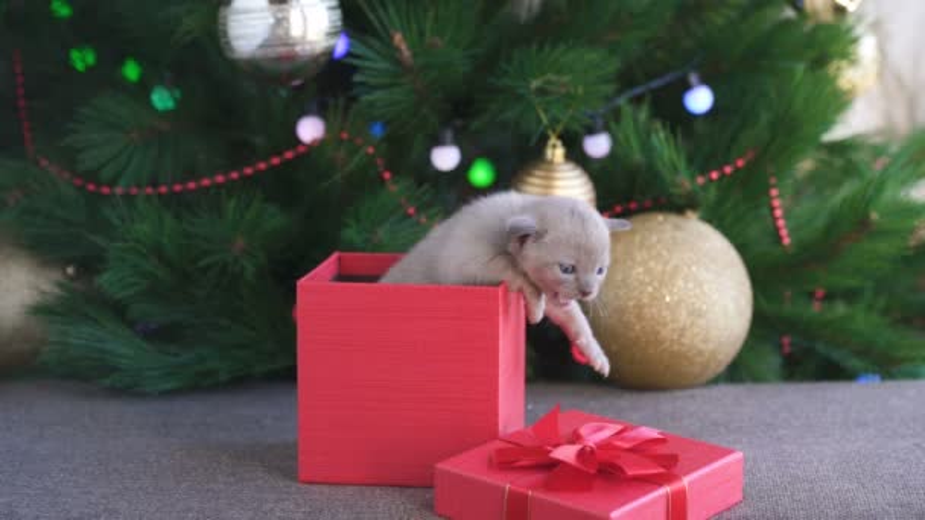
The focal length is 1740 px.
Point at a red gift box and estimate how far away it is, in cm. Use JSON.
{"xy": [400, 371], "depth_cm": 90.0}
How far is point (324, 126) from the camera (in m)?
1.057
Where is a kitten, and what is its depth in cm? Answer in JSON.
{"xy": [524, 259], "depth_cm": 89.0}
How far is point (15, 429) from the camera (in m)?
1.019
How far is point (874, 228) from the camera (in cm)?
110.1
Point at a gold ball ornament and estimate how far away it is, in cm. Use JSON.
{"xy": [671, 303], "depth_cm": 105.4}
